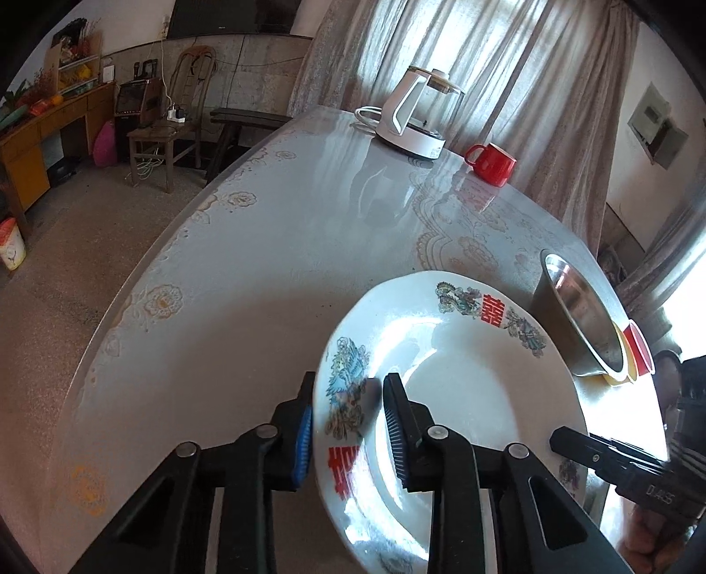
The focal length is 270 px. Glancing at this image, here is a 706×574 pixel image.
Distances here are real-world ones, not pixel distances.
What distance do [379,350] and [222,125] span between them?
78.30 inches

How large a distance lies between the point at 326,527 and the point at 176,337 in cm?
12.3

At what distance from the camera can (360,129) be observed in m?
0.451

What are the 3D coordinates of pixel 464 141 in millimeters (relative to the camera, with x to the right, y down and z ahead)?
(723, -1065, 1370)

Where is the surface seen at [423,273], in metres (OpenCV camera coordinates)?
(0.044, -0.022, 0.160)

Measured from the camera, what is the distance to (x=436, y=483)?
0.209ft

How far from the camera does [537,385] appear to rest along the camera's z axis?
160 mm

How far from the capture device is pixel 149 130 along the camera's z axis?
106.8 centimetres

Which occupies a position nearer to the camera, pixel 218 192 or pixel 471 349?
pixel 471 349

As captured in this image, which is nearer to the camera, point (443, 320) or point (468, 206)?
point (443, 320)

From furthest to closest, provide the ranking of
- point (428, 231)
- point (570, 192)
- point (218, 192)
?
point (570, 192)
point (428, 231)
point (218, 192)

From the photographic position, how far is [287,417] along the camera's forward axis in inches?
3.39

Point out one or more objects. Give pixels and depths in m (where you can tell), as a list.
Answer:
- steel bowl (577, 318)
- round table (265, 287): 0.164 m

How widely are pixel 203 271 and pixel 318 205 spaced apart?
0.126 meters

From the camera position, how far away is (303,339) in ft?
0.497

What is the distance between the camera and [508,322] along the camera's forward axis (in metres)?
0.172

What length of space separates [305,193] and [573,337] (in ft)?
0.931

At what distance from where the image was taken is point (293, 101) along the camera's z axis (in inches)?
50.70
